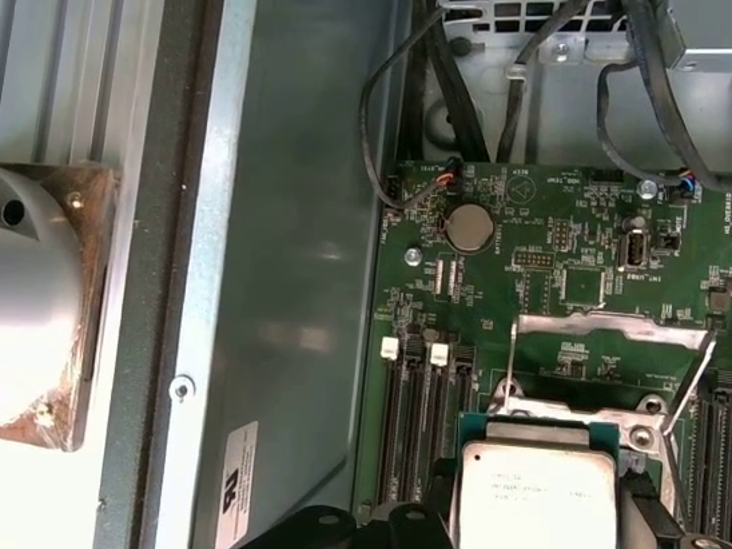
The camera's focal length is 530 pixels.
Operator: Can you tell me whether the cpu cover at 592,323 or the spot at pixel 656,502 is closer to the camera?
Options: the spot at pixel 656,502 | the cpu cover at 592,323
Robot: the spot at pixel 656,502
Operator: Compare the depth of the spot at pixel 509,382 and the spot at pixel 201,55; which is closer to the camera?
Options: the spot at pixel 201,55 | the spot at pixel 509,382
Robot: the spot at pixel 201,55
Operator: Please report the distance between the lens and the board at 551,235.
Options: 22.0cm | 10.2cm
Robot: 22.0cm
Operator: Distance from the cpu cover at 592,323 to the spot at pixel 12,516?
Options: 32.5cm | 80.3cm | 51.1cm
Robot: 32.5cm
